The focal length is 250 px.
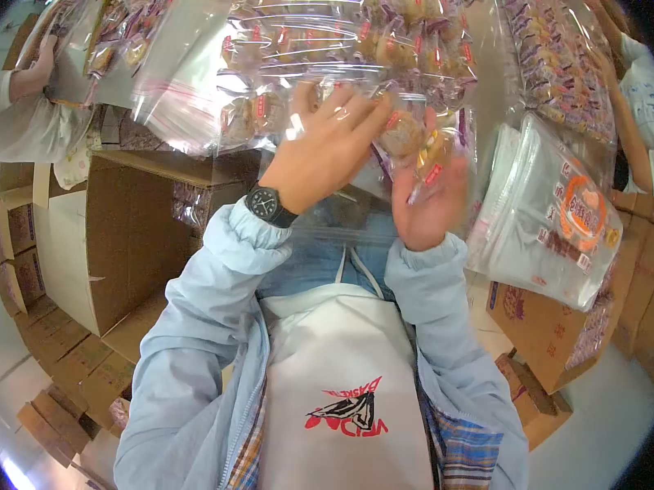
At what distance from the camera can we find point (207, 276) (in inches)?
9.97

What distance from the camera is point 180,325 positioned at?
23.9 cm

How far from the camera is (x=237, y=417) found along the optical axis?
0.19m

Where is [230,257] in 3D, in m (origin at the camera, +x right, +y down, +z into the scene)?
(-0.098, 0.013, 0.243)

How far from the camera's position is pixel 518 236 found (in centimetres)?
30.4

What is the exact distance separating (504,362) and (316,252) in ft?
4.76

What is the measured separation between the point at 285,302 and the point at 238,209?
0.24 meters

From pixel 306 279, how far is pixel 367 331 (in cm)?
14.3

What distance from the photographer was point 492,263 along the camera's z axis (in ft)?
1.06

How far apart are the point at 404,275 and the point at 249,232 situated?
17.7 cm

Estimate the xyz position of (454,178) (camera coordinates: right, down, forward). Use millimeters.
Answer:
(109, -56, 189)

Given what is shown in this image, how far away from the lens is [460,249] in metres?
0.27

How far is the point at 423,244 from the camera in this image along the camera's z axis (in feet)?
0.84

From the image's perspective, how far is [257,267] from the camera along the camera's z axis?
255 mm

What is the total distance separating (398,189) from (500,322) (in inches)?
40.87

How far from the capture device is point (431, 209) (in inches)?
9.21

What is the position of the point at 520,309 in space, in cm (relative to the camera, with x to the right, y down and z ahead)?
(78.4, 26.1, 76.6)

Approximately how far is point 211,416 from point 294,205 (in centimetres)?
23.4
